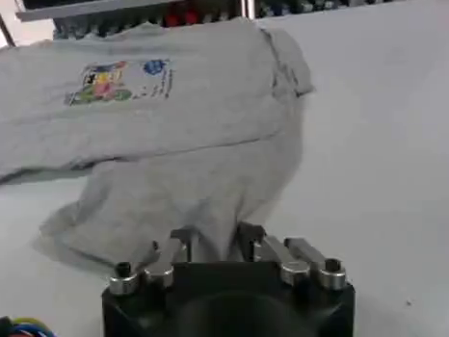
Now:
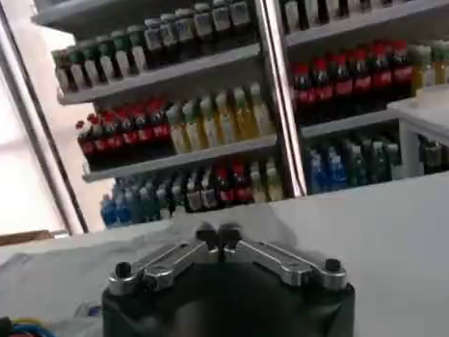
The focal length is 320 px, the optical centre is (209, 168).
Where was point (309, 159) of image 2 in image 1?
[263, 14]
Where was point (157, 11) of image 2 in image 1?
out of view
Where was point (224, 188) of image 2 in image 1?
hidden
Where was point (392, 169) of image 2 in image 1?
hidden
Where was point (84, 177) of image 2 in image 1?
[18, 14]
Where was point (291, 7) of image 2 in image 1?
out of view
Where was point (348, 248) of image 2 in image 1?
[286, 51]
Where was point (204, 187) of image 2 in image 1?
hidden
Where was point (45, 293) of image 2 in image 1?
[4, 87]
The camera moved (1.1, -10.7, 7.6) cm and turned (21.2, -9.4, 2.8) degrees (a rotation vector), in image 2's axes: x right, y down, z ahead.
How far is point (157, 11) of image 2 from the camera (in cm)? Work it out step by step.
In image 1: out of view, so can't triangulate
Estimated depth ≈ 150.5 cm
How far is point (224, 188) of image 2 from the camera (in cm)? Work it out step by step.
In image 1: hidden, so can't triangulate
Estimated depth ≈ 138.0 cm
